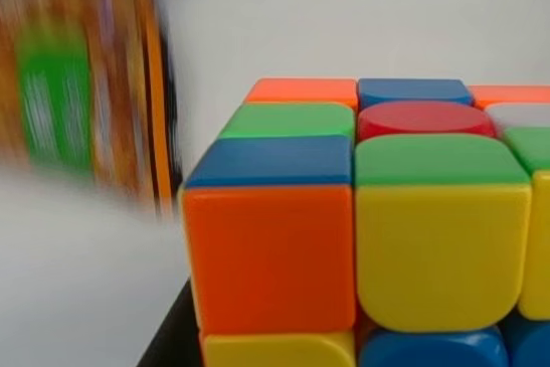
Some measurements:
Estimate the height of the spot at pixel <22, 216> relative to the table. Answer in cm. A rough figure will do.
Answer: Around 0 cm.
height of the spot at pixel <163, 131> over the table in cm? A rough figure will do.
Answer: Around 2 cm.
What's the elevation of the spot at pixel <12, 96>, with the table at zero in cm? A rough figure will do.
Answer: Around 4 cm.
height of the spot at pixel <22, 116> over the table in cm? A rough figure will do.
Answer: Around 4 cm.
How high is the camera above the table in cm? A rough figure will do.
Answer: Around 23 cm.
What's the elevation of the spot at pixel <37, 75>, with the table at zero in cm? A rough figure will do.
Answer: Around 4 cm.
